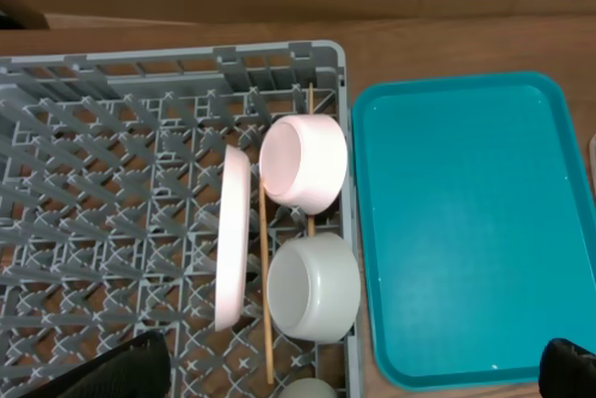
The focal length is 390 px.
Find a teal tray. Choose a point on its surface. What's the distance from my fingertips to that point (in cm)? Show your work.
Where the fingertips would meet: pixel (353, 353), depth ~ 9.5 cm
Teal tray: pixel (490, 276), depth ~ 49.2 cm
Ahead = object depth - fingertip depth = 49.2 - 9.5 = 39.7 cm
Right of the fingertips ~ 17.0 cm
Down from the fingertips ~ 4.3 cm
Straight-line distance = sqrt(ahead**2 + right**2 + down**2) = sqrt(39.7**2 + 17.0**2 + 4.3**2) = 43.4 cm
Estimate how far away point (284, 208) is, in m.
0.503
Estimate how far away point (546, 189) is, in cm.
52.4
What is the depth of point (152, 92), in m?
0.544
